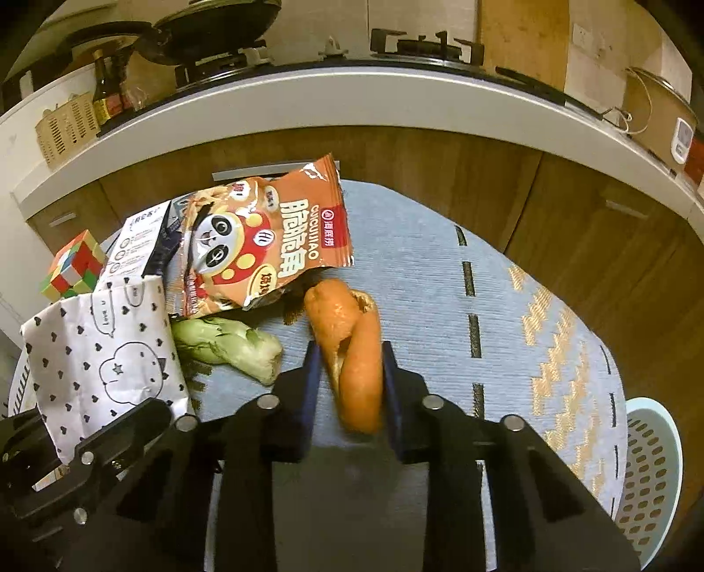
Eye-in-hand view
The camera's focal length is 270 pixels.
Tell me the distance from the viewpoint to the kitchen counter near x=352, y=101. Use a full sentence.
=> The camera sees the kitchen counter near x=352, y=101 at a depth of 0.195 meters.
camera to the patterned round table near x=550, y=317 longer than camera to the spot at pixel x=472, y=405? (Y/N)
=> Y
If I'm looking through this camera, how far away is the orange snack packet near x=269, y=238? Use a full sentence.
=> The camera sees the orange snack packet near x=269, y=238 at a depth of 0.144 meters.
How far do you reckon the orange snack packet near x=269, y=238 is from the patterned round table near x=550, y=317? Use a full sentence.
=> As the crow flies, the orange snack packet near x=269, y=238 to the patterned round table near x=550, y=317 is 0.182 meters.
